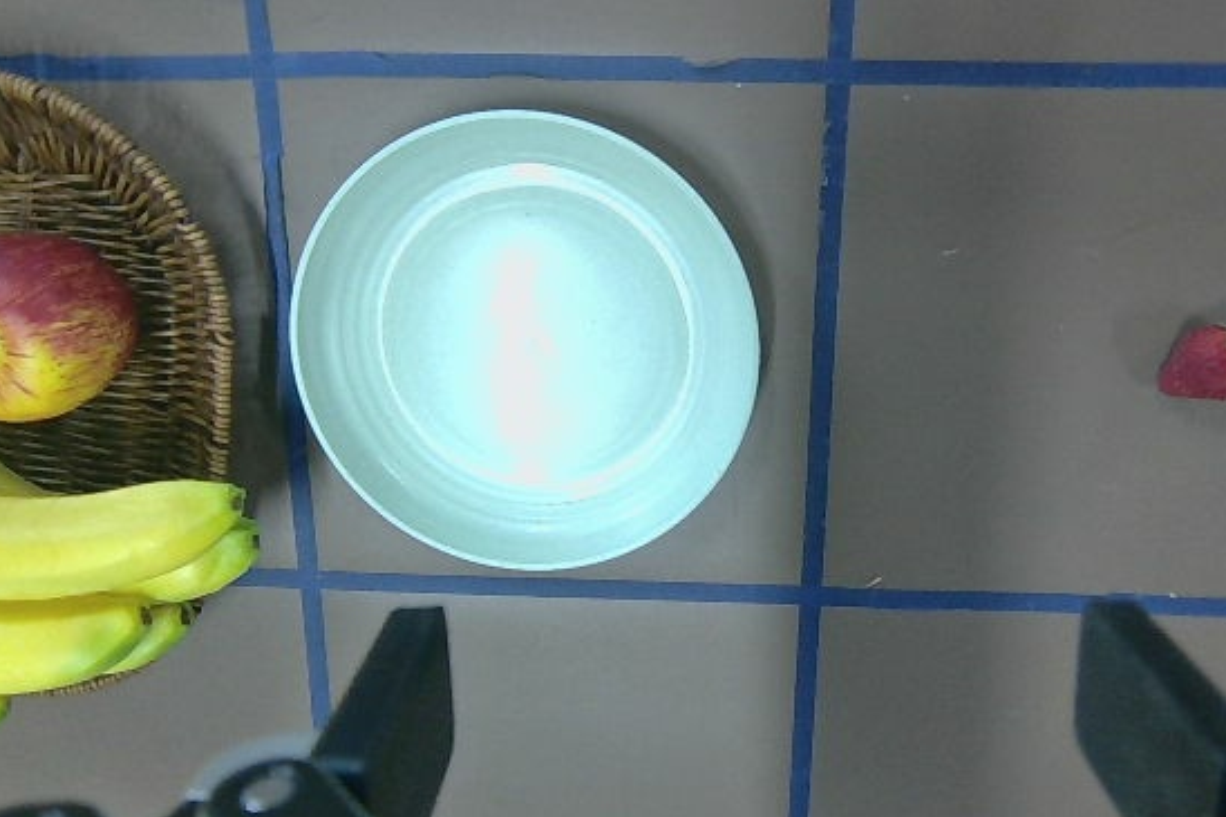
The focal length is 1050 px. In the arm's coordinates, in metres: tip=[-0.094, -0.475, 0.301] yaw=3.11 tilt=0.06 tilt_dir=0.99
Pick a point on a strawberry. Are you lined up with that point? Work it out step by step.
Strawberry: at (1213, 363)
Where the gripper would land: (750, 292)
Offset right in the image ≈ 0.190 m
Offset up in the image ≈ -0.031 m
Image right, in the arm's axes = (cos(yaw), sin(yaw)) = (cos(3.11), sin(3.11)) = (-1.000, 0.032)
Image up, in the arm's axes = (-sin(yaw), cos(yaw)) = (-0.032, -1.000)
Move = offset right × image right + offset up × image up = 0.190 × (-1.000, 0.032) + (-0.031) × (-0.032, -1.000) = (-0.189, 0.037) m
Target = tip + move = (-0.094, -0.475) + (-0.189, 0.037) = (-0.283, -0.438) m
Length of the move = √((-0.189)² + 0.037²) = 0.193 m
Lined up (within 0.02 m)? 0.193 ≥ 0.02, so no
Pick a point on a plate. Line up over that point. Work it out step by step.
Plate: at (526, 323)
Where the gripper would land: (750, 292)
Offset right in the image ≈ -0.097 m
Offset up in the image ≈ -0.016 m
Image right, in the arm's axes = (cos(yaw), sin(yaw)) = (cos(3.11), sin(3.11)) = (-1.000, 0.032)
Image up, in the arm's axes = (-sin(yaw), cos(yaw)) = (-0.032, -1.000)
Move = offset right × image right + offset up × image up = -0.097 × (-1.000, 0.032) + (-0.016) × (-0.032, -1.000) = (0.098, 0.013) m
Target = tip + move = (-0.094, -0.475) + (0.098, 0.013) = (0.004, -0.462) m
Length of the move = √(0.098² + 0.013²) = 0.099 m
Lined up before the move (within 0.02 m)? 0.099 ≥ 0.02, so no
